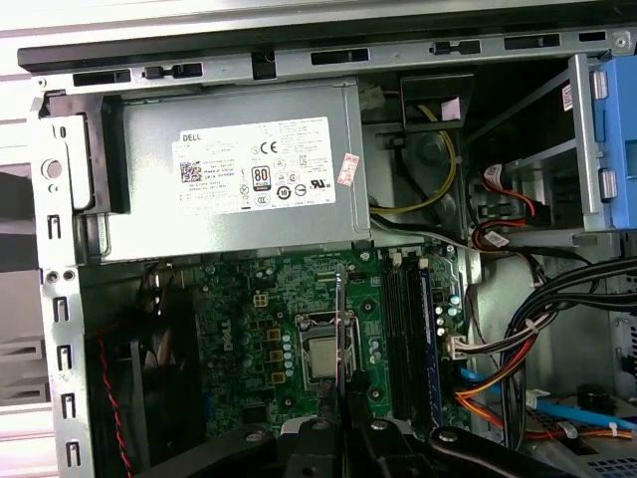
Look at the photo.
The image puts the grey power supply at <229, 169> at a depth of 0.193 meters.
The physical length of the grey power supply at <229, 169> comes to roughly 0.115 meters.
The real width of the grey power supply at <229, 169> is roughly 0.080 meters.
